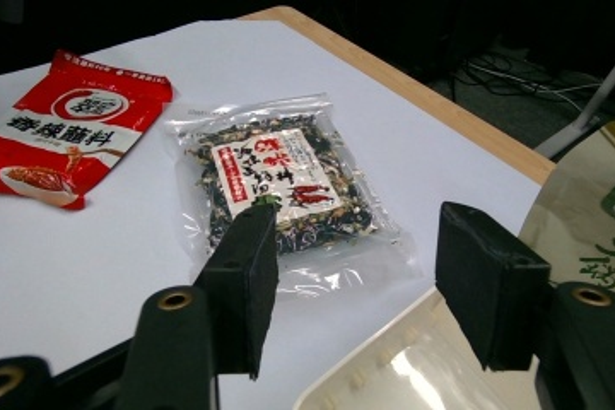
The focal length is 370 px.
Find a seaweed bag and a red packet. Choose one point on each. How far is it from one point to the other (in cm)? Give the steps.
Seaweed bag: at (263, 154), depth ~ 38.0 cm
Red packet: at (48, 152), depth ~ 36.8 cm
Difference in the image plane ~ 21.3 cm
Depth difference = 38.0 - 36.8 = 1.2 cm
Distance = sqrt(difference in the image plane**2 + depth difference**2) = sqrt(21.3**2 + 1.2**2) = 21.3 cm
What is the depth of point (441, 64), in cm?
163.3
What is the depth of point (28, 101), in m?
0.426
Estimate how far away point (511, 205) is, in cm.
37.8
